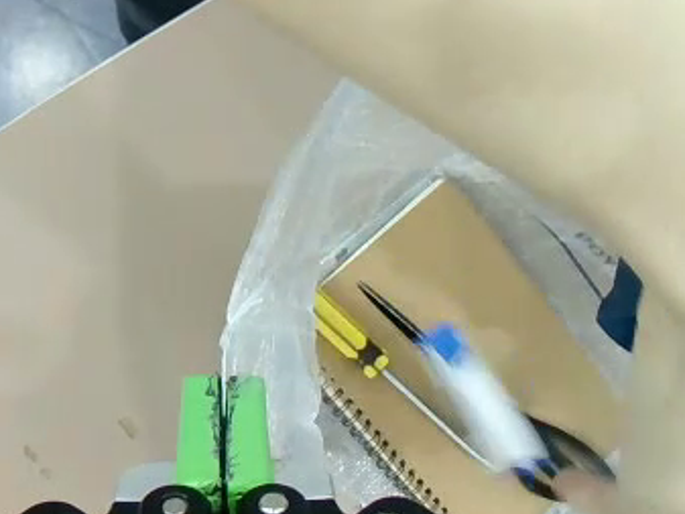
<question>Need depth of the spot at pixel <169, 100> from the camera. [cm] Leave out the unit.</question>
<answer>42.6</answer>
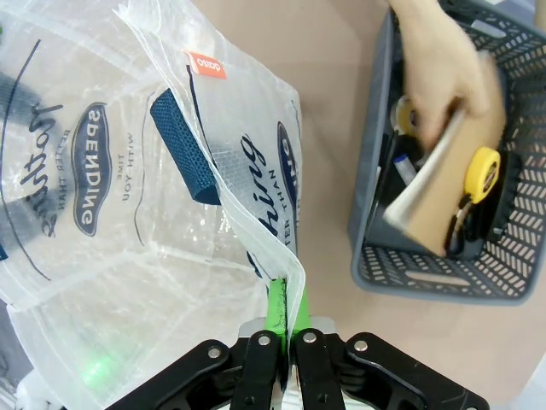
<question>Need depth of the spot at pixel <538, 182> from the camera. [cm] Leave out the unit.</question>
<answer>24.6</answer>
